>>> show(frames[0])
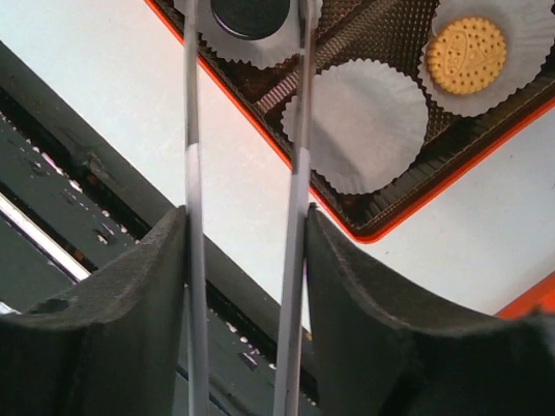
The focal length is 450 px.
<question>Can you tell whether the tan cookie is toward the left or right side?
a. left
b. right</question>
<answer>b</answer>
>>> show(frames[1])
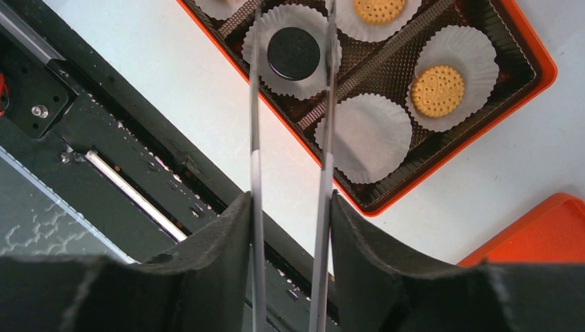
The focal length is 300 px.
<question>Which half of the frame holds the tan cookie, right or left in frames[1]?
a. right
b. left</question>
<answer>a</answer>
